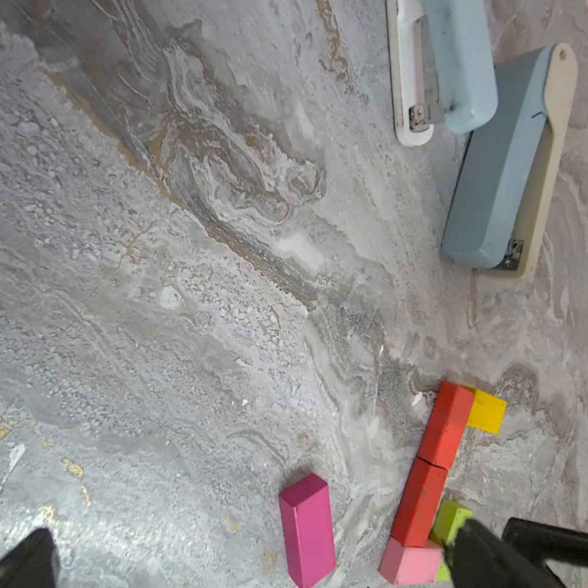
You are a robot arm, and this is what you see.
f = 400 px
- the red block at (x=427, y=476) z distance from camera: 30.1 centimeters
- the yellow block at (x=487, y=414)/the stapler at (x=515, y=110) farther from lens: the yellow block
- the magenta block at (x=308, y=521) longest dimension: 6.2 centimeters
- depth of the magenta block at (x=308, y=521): 23.8 centimeters
